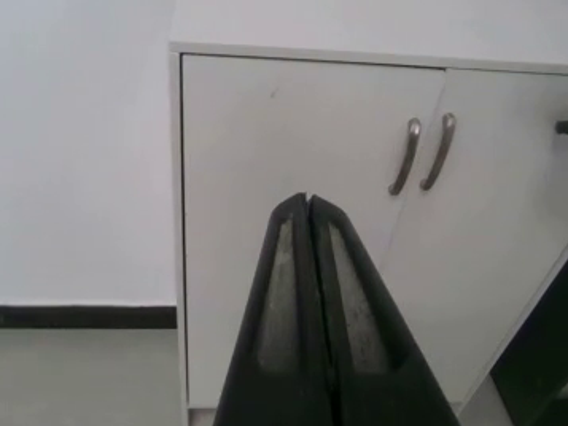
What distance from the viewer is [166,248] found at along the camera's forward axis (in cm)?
88.3

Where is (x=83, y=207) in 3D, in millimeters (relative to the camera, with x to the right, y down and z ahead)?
(-319, -9, 813)

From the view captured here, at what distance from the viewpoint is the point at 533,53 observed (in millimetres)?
473

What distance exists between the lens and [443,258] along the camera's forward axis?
0.607 meters

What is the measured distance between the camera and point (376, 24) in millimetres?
476

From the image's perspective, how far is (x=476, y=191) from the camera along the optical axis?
0.546m

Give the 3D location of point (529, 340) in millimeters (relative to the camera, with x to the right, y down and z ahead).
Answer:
(435, 228, 924)

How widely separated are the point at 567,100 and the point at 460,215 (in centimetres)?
14.9

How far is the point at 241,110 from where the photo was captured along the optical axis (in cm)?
44.1

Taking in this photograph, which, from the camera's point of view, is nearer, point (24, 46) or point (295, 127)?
point (295, 127)

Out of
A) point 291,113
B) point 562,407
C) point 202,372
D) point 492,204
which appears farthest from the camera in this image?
point 562,407

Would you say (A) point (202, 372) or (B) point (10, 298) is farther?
(B) point (10, 298)

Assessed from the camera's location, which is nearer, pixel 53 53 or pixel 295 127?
pixel 295 127

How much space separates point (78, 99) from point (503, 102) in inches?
20.76

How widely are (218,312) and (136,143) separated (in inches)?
11.47

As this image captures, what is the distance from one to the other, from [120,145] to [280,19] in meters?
0.381

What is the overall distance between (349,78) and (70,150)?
47.8 cm

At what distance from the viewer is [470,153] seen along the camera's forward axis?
1.680 ft

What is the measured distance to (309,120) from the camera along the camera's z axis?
0.458m

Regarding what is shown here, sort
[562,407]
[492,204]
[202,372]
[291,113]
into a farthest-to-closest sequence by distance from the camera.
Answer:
[562,407] > [202,372] > [492,204] > [291,113]

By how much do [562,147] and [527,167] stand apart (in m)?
0.037

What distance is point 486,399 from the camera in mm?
1001

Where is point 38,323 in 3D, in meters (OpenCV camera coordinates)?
(-0.472, 0.212, 0.970)
